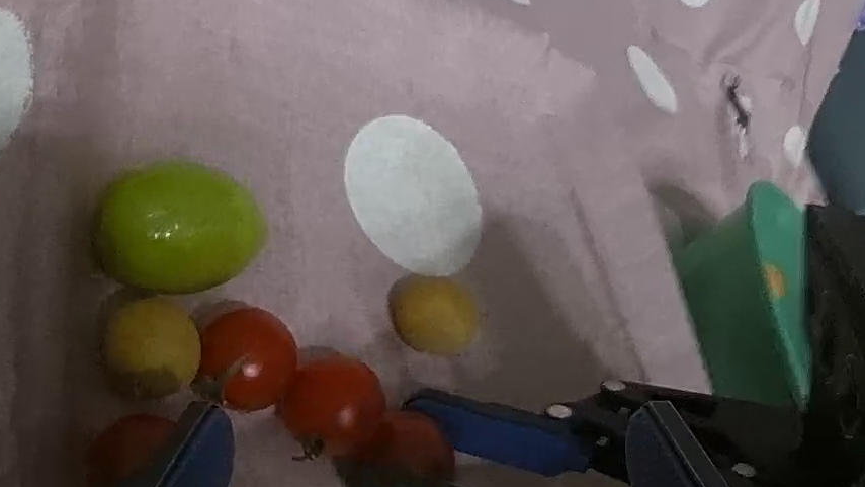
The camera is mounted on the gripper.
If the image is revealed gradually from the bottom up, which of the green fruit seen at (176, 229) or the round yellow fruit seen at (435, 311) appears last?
the green fruit
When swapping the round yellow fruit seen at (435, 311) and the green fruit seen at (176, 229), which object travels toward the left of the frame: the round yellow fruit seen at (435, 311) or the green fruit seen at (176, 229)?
the round yellow fruit
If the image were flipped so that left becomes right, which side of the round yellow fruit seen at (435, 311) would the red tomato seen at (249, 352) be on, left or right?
right
